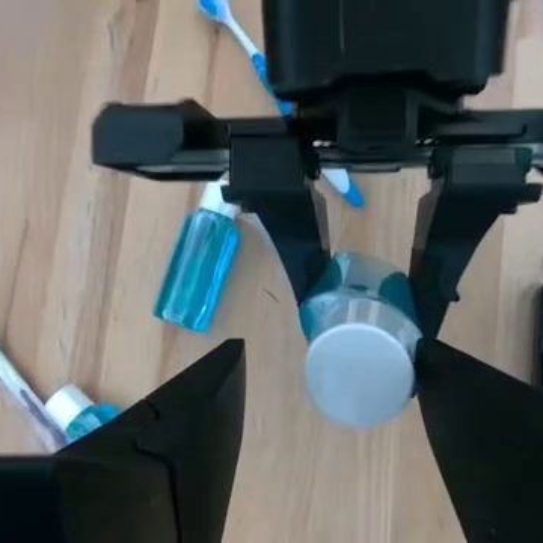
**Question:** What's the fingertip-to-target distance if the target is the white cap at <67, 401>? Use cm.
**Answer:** It's 23.3 centimetres.

